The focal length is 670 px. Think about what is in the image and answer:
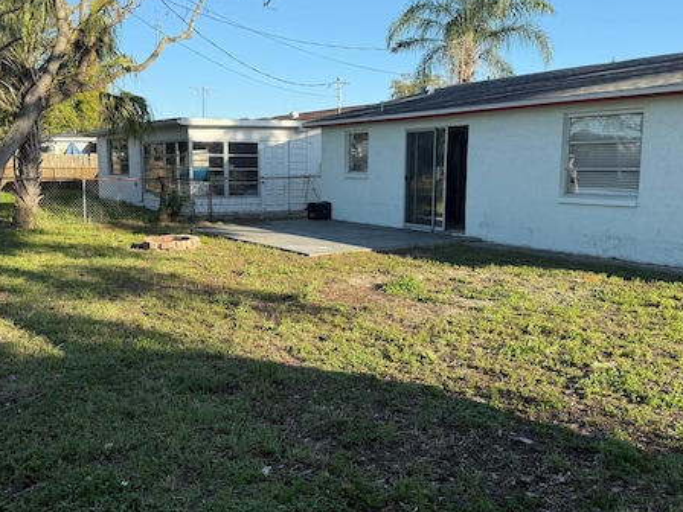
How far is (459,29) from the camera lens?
2453cm

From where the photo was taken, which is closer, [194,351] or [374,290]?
[194,351]

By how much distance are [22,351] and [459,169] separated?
10.7m

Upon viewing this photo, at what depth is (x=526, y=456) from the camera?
372 cm

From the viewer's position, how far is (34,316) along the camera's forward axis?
649cm

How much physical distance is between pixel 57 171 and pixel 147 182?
15.0 m

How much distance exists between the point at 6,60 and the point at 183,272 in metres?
7.71

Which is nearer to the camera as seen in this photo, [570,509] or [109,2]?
[570,509]

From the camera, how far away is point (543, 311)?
710 centimetres

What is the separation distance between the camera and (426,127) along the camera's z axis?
14471 mm

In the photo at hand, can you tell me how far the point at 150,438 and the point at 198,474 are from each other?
541mm

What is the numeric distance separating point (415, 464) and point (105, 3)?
1213 centimetres

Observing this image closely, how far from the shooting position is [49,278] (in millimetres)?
8515

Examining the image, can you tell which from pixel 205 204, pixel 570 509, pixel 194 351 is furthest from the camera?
pixel 205 204

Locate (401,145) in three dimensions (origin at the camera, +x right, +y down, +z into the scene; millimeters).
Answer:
(1355, -2502, 15124)

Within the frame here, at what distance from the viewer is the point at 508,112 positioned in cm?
1241

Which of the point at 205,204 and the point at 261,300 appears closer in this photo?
the point at 261,300

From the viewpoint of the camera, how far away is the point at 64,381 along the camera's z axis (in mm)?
4693

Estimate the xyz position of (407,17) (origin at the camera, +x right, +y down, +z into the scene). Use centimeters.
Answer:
(243, -878, 2458)

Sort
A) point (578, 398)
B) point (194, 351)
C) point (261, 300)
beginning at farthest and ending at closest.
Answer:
point (261, 300)
point (194, 351)
point (578, 398)

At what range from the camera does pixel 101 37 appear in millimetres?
13190

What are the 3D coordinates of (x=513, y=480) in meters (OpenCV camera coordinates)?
(0.87, 1.15, 3.45)

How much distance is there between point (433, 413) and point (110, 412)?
80.8 inches
